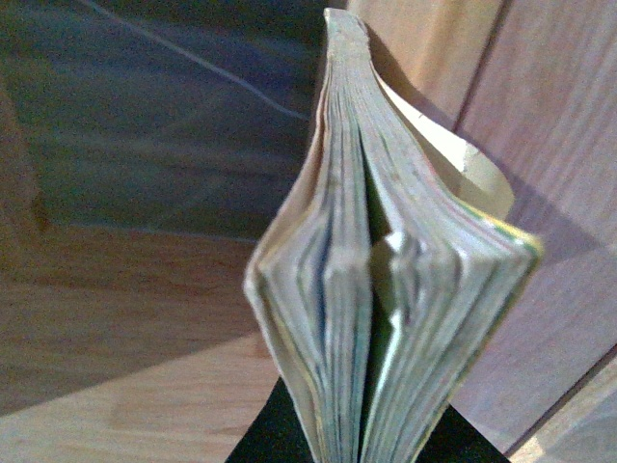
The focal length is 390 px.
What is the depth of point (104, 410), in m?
0.297
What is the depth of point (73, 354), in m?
0.328
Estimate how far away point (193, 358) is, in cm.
34.6
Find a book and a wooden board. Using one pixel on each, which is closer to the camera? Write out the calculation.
Book: at (387, 270), depth ≈ 5.5 cm
Wooden board: at (541, 113), depth ≈ 12.7 cm
Comparison: 5.5 < 12.7
Closer to the camera: book
